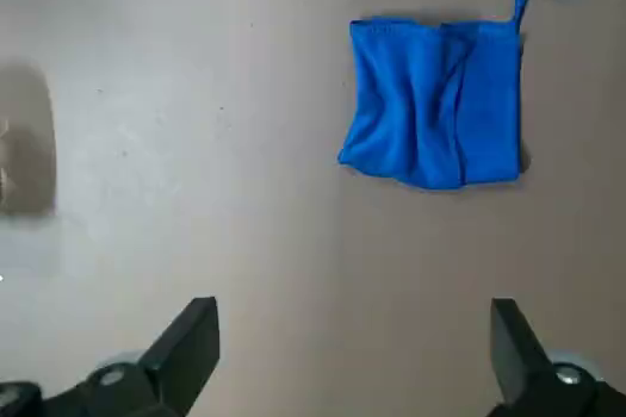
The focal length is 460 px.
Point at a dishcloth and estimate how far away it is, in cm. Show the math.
Location: (434, 100)
Endpoints: (355, 73), (518, 80)
Size in the image = sqrt((518 - 355)^2 + (80 - 73)^2) = 163 px
Real size ≈ 14.3 cm
Distance from the camera = focal length * real size / size in the image = 460 * 14.3 / 163 = 40.4 cm
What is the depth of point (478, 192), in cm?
43.7
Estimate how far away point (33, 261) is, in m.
0.475
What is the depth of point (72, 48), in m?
0.420
